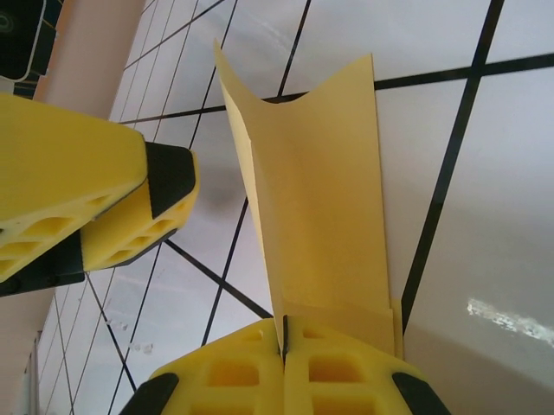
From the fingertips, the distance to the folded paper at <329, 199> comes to 57 millimetres.
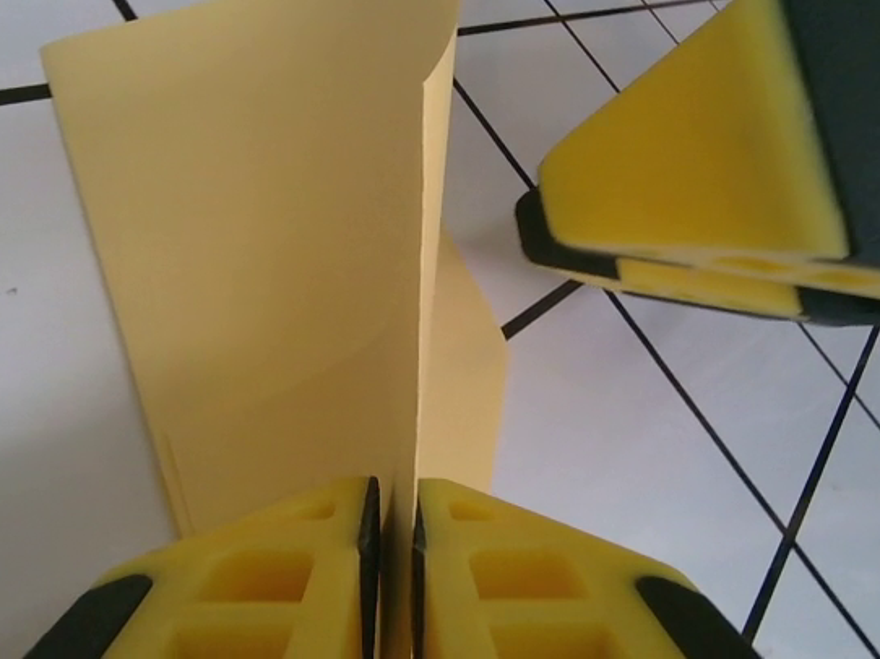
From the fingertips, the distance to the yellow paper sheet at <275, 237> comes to 76 millimetres.
